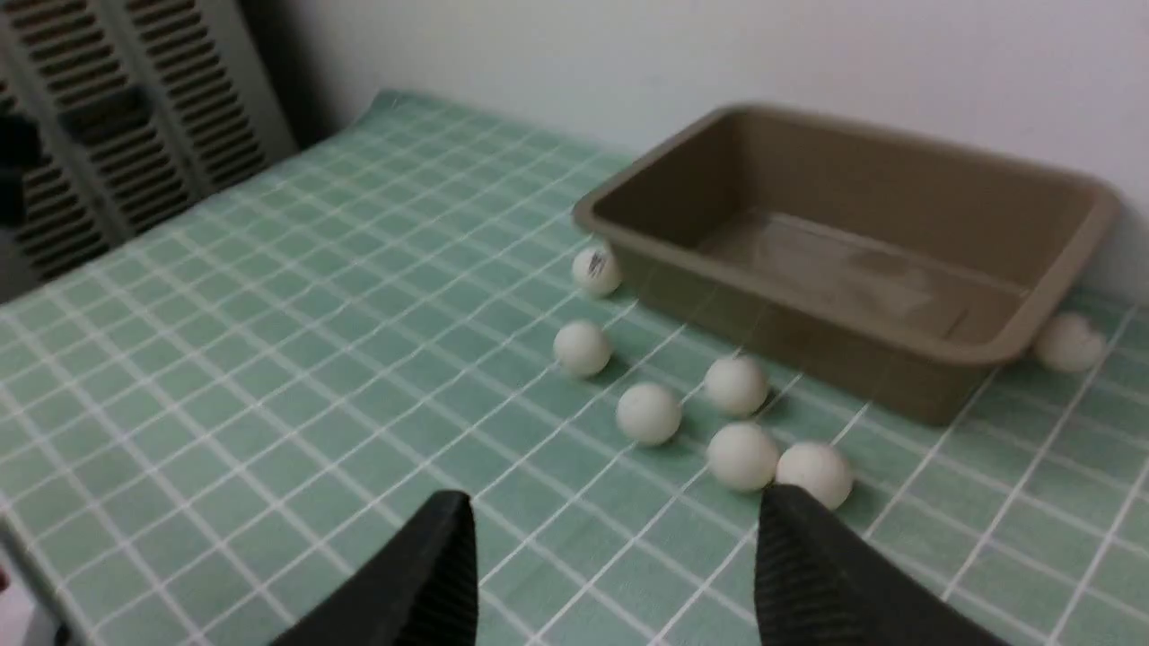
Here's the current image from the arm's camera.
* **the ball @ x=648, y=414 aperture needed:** 0.039 m.
